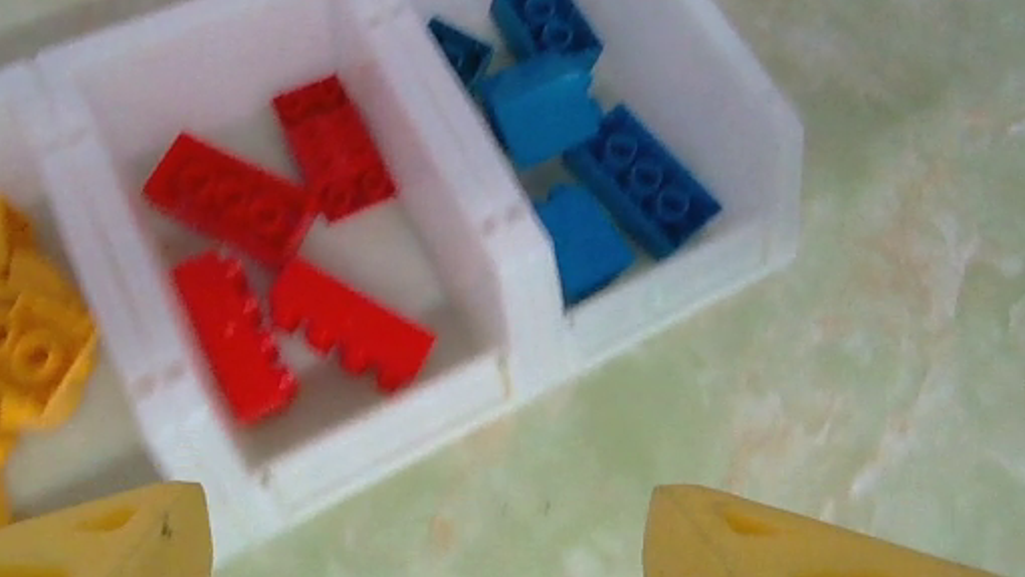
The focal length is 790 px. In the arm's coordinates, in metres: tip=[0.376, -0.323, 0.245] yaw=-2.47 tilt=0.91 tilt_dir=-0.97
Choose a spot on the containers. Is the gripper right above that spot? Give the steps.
Containers: pixel (358, 449)
Where the gripper would land: (374, 528)
Gap right in the image ~ -0.007 m
Gap up in the image ~ 0.025 m
Image right, in the arm's axes = (cos(yaw), sin(yaw)) = (cos(-2.47), sin(-2.47)) = (-0.783, -0.622)
Image up, in the arm's axes = (-sin(yaw), cos(yaw)) = (0.622, -0.783)
Move = gap right * image right + gap up * image up = -0.007 * (-0.783, -0.622) + 0.025 * (0.622, -0.783) = (0.021, -0.015) m
Goal = tip + move = (0.376, -0.323) + (0.021, -0.015) = (0.397, -0.338) m
Distance to move = sqrt(0.021**2 + (-0.015)**2) = 0.026 m
Lined up (within 0.02 m)? 0.026 >= 0.02, so no
